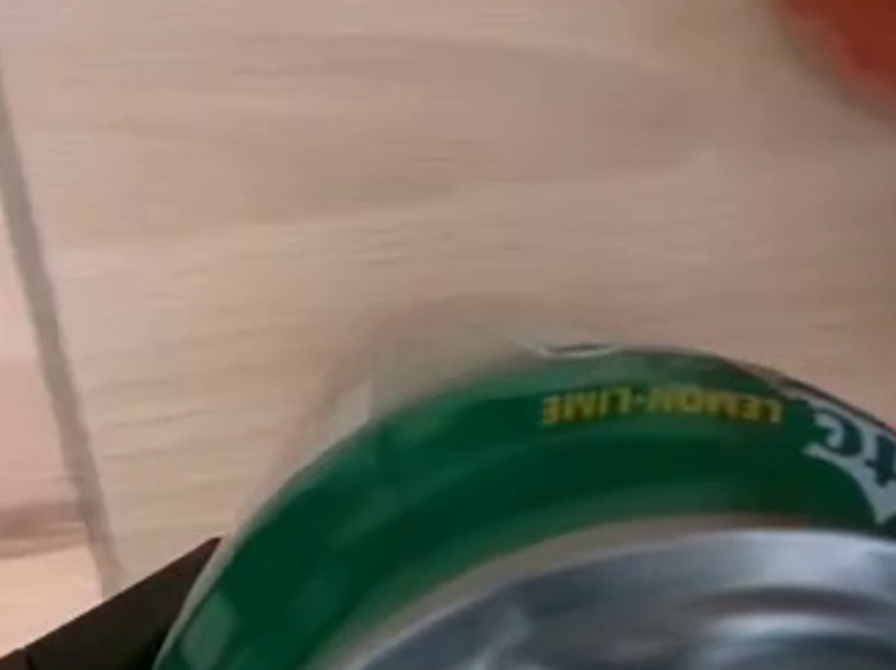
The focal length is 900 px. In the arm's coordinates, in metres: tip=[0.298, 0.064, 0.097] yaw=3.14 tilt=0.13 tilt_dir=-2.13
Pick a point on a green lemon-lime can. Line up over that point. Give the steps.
Green lemon-lime can: pixel (646, 602)
Spot straight below the gripper: (535, 567)
Error right in the picture ~ -0.002 m
Error up in the picture ~ 0.020 m, ignoring height (the point only appears below the landing spot because of the viewpoint)
Picture right, in the arm's axes = (cos(yaw), sin(yaw)) = (cos(3.14), sin(3.14)) = (-1.000, 0.002)
Picture up, in the arm's axes = (-sin(yaw), cos(yaw)) = (-0.002, -1.000)
Move = error right * picture right + error up * picture up = -0.002 * (-1.000, 0.002) + 0.020 * (-0.002, -1.000) = (0.002, -0.020) m
Target = tip + move = (0.298, 0.064) + (0.002, -0.020) = (0.300, 0.044) m
Length of the move = sqrt(0.002**2 + (-0.020)**2) = 0.02010 m
Lined up before the move (within 0.02 m)? 0.02010 >= 0.02, so no
